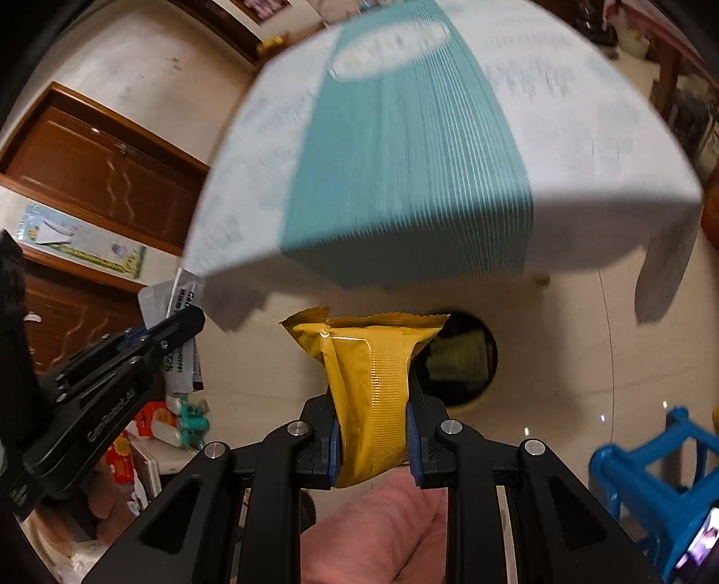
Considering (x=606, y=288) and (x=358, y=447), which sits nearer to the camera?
(x=358, y=447)

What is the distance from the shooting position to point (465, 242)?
0.220 metres

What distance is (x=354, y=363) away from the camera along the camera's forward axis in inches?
3.76

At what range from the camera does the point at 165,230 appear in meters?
1.700

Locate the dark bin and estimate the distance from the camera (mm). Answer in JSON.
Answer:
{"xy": [468, 360], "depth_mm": 626}

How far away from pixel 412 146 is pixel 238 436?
142.2 centimetres

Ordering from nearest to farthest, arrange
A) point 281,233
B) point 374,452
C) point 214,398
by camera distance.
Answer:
point 374,452 → point 281,233 → point 214,398

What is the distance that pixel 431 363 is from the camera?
0.681m

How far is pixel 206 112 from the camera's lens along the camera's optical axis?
1885 millimetres

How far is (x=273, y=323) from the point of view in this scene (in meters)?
1.145

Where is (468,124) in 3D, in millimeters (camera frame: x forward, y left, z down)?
(203, -90, -172)

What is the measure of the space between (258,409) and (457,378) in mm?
905

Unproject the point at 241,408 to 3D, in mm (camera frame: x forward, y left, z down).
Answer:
(1174, 635, 481)

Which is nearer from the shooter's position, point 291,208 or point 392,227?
point 392,227

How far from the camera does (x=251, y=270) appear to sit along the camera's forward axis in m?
0.316

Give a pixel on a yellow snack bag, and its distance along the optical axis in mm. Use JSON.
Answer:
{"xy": [371, 373], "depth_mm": 94}

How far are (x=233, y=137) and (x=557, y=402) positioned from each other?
1030 mm

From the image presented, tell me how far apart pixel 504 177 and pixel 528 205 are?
0.104 ft

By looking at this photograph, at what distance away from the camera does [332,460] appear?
0.071m
